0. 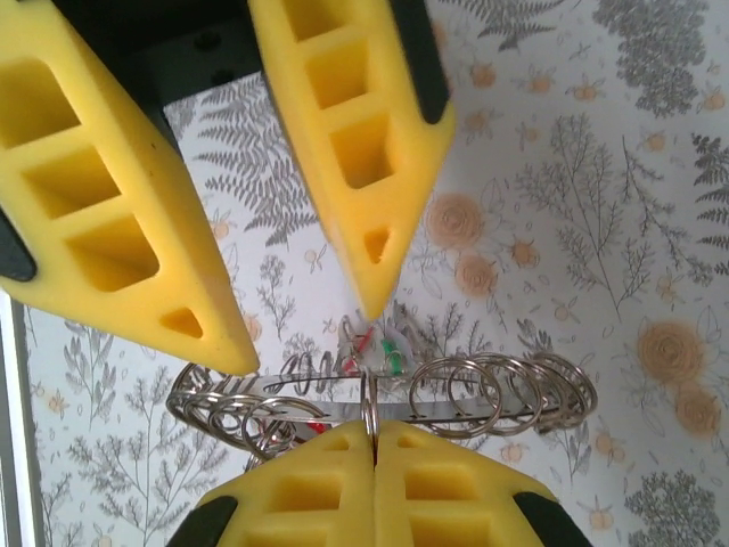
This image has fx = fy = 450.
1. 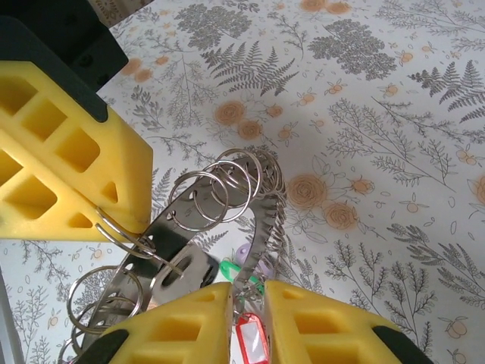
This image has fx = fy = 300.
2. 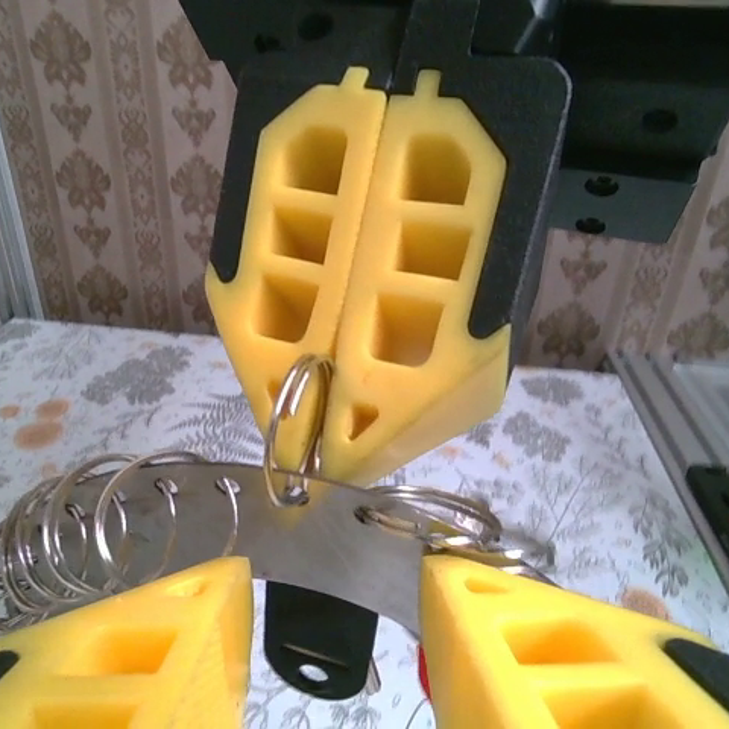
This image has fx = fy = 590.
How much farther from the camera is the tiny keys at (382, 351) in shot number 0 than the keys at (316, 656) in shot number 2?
19.8 cm
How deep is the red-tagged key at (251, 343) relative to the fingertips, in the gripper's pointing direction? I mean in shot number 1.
around 9.0 cm
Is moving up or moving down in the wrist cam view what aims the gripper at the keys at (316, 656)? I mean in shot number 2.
down
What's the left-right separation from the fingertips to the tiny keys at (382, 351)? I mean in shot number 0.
1.0 cm to the right
